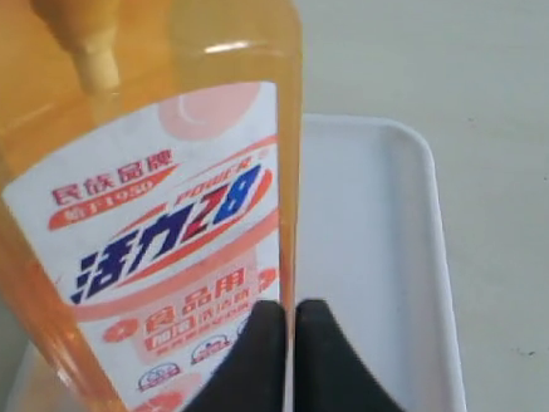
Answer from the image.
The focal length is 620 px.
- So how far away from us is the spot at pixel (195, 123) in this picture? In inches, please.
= 5.3
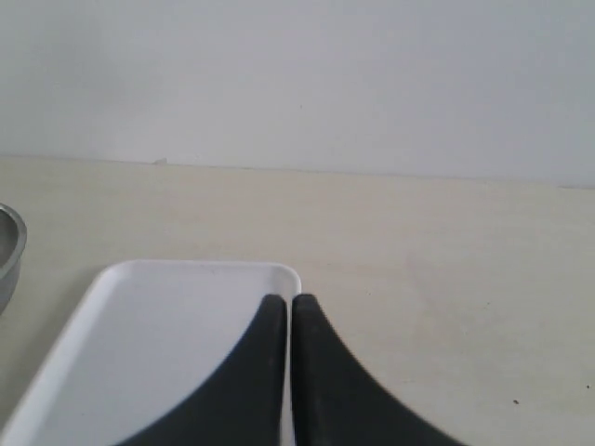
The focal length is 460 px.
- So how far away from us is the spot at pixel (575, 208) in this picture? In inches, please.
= 25.3
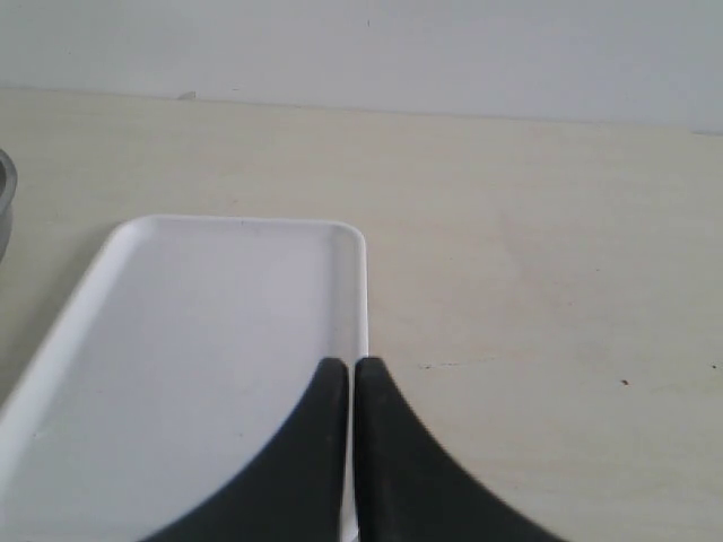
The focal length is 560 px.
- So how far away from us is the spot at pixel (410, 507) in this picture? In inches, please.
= 2.6
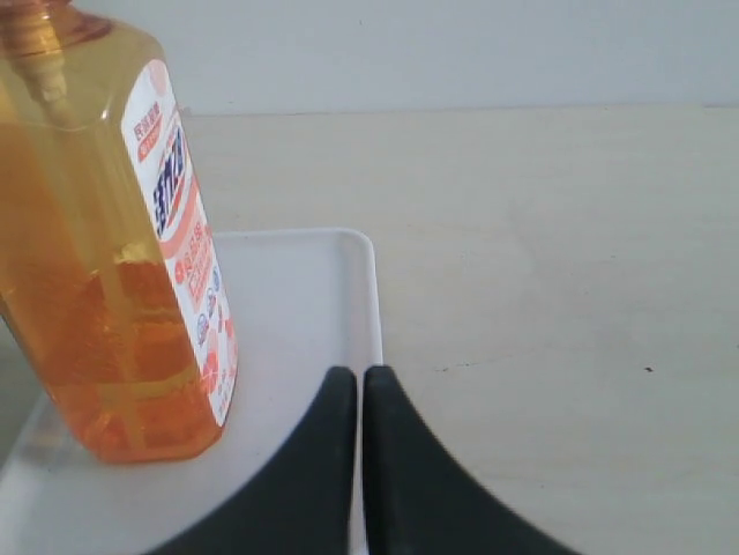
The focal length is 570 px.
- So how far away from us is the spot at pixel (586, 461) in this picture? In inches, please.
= 12.0
